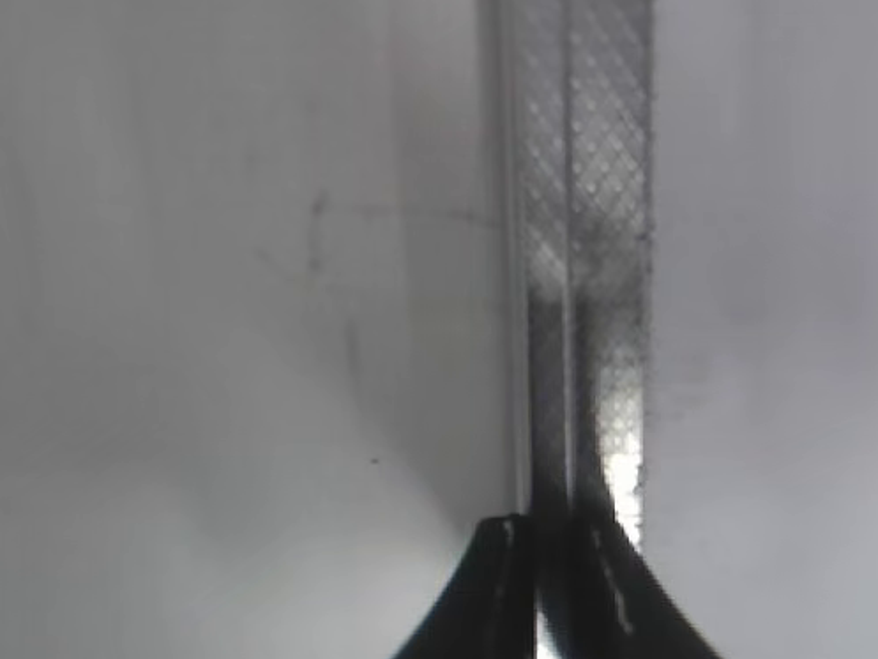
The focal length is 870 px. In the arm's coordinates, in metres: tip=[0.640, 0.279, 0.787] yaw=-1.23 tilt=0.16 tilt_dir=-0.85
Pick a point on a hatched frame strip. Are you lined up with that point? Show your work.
Hatched frame strip: pixel (582, 189)
Spot straight below the gripper: (531, 566)
Offset right in the picture ≈ 0.005 m
Offset up in the picture ≈ 0.053 m
Picture right, in the arm's axes = (cos(yaw), sin(yaw)) = (cos(-1.23), sin(-1.23)) = (0.334, -0.942)
Picture up, in the arm's axes = (-sin(yaw), cos(yaw)) = (0.942, 0.334)
Move = offset right × picture right + offset up × picture up = 0.005 × (0.334, -0.942) + 0.053 × (0.942, 0.334) = (0.052, 0.013) m
New position = tip + move = (0.640, 0.279) + (0.052, 0.013) = (0.692, 0.292) m
Distance to move = √(0.052² + 0.013²) = 0.054 m
Lined up (within 0.02 m)? 0.054 ≥ 0.02, so no
